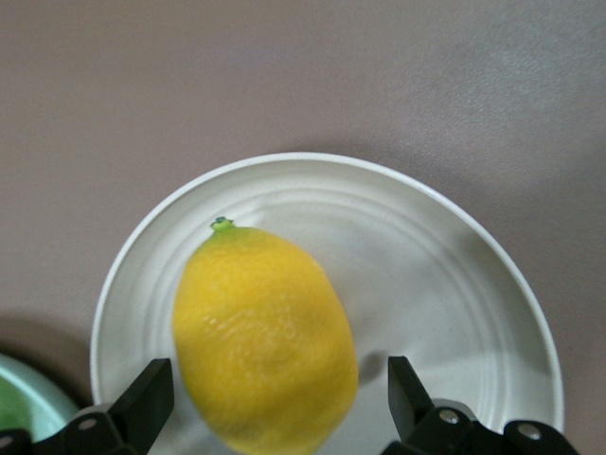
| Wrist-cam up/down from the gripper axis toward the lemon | up |
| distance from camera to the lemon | 11.5 centimetres |
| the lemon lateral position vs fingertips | 0.2 centimetres to the left |
